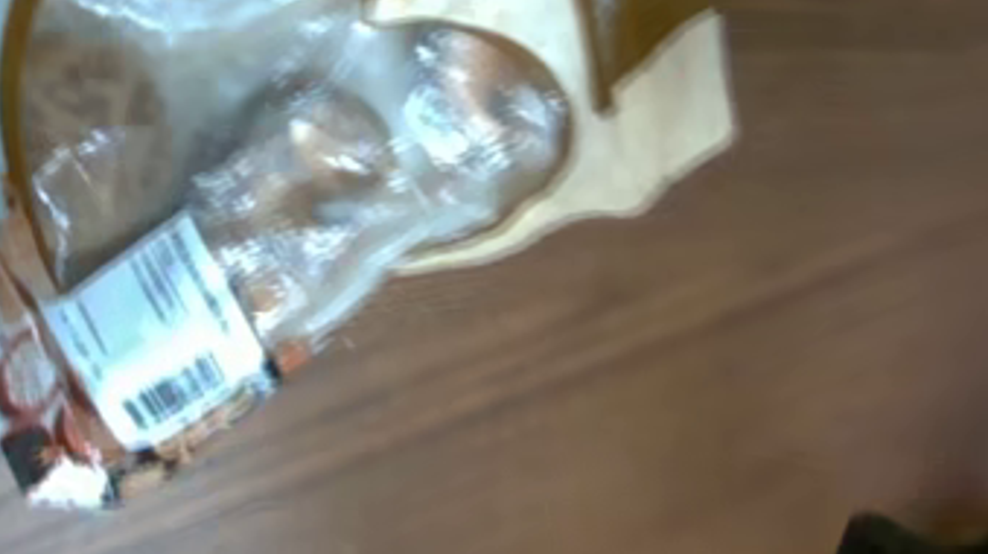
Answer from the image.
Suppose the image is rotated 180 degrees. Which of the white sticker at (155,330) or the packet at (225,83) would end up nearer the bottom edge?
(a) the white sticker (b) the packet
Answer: (b) the packet
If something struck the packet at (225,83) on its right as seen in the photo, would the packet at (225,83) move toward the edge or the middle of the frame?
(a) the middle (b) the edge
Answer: (b) the edge
